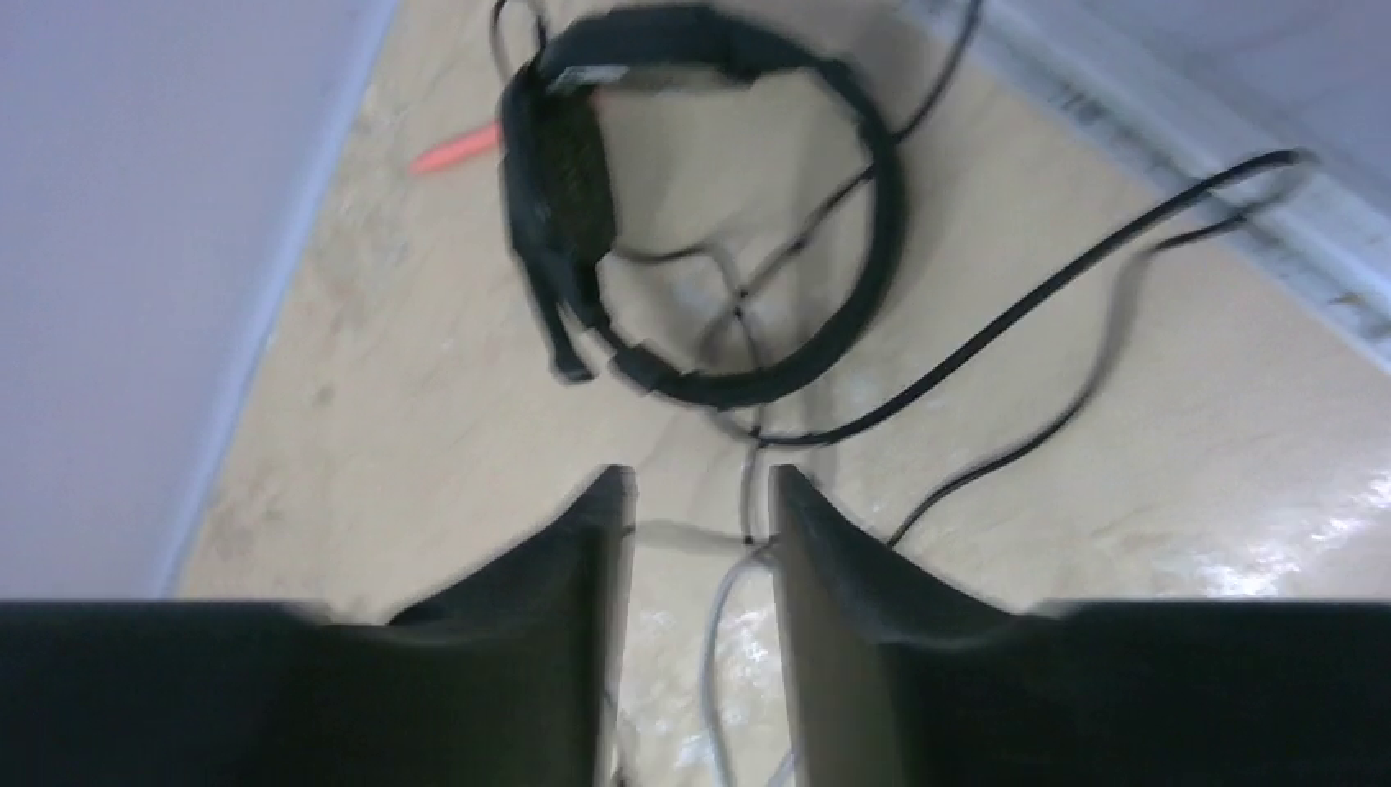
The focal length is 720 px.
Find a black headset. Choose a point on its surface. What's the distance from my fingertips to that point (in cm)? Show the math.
Where the fingertips would meet: pixel (701, 478), depth ≈ 15.0 cm
Black headset: pixel (630, 41), depth ≈ 27.1 cm
Forward = object depth − fingertip depth = 27.1 − 15.0 = 12.1 cm
Right of the fingertips ≈ -2.8 cm
Down from the fingertips ≈ -15.4 cm
Total distance = √(forward² + right² + down²) = √(12.1² + (-2.8)² + (-15.4)²) = 19.8 cm
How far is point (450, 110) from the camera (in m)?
0.41
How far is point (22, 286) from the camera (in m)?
0.40
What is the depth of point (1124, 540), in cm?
27.7
